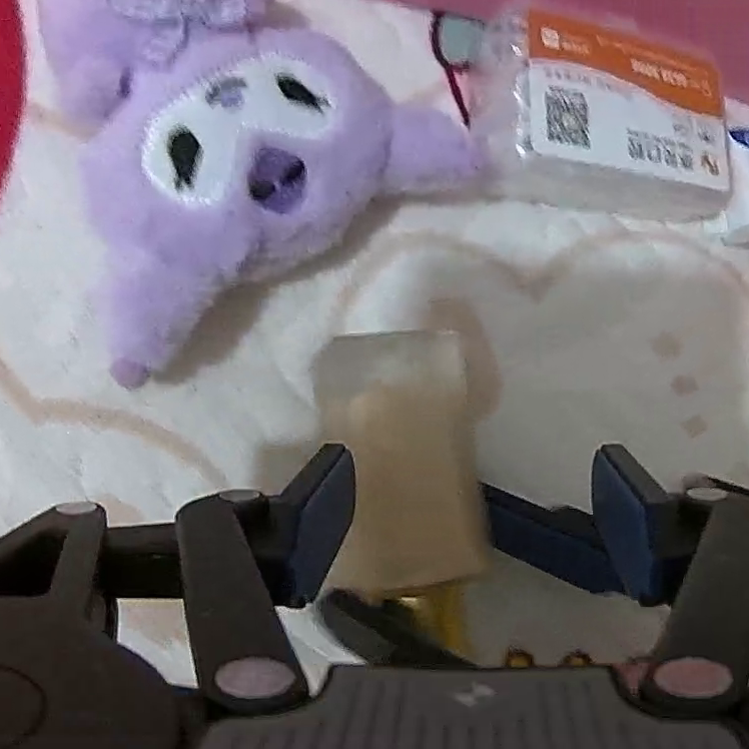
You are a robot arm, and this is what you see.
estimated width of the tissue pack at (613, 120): 5.7 cm
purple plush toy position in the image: (241, 150)
